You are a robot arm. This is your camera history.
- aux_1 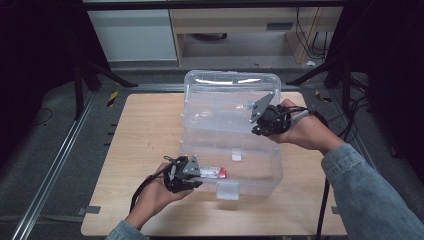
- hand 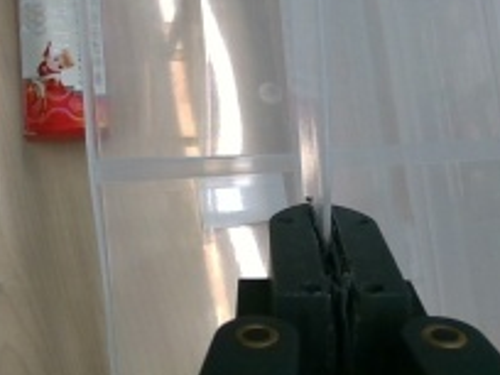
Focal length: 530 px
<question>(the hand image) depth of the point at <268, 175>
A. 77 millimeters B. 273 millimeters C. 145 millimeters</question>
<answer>B</answer>
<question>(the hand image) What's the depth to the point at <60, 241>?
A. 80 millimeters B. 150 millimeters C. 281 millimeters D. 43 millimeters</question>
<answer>C</answer>
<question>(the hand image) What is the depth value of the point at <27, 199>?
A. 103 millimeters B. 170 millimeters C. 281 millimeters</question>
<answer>C</answer>
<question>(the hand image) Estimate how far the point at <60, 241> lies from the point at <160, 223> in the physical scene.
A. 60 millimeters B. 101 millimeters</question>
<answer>A</answer>
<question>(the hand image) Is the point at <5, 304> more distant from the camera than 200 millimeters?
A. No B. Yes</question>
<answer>B</answer>
